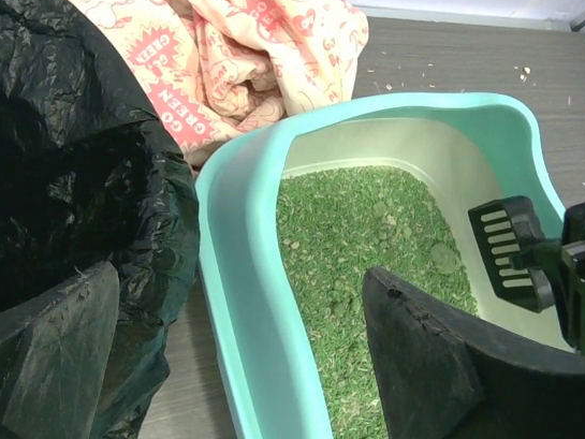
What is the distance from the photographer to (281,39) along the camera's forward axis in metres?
0.43

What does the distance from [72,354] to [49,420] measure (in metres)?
0.02

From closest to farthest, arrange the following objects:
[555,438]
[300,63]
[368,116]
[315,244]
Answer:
[555,438] → [368,116] → [300,63] → [315,244]

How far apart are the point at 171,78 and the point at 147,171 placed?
0.841ft

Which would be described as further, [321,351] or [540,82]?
[540,82]

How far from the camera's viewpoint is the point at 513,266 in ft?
1.29

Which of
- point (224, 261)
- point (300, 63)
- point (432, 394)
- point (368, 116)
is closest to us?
point (432, 394)

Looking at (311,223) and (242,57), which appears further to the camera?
(311,223)

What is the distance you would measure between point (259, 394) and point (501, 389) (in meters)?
0.28

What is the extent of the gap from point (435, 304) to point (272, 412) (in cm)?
24.1

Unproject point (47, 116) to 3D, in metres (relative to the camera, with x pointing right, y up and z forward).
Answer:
(-0.109, 0.046, 0.196)

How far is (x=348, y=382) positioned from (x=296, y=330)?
7.40 inches

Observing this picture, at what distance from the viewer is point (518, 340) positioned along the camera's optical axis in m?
0.09

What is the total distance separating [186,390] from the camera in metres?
0.41

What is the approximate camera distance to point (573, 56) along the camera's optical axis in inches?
29.32

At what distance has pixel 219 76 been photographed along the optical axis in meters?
0.42

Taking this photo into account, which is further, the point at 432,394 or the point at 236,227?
the point at 236,227

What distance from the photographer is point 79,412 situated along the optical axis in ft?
0.36

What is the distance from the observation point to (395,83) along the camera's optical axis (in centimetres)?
60.1

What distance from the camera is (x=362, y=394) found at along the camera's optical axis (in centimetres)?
45.7

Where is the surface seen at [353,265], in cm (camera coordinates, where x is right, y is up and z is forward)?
(6.2, -4.8, 48.6)

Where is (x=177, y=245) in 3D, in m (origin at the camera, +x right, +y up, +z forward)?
(-0.049, -0.011, 0.193)

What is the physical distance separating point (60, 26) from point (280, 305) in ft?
0.65
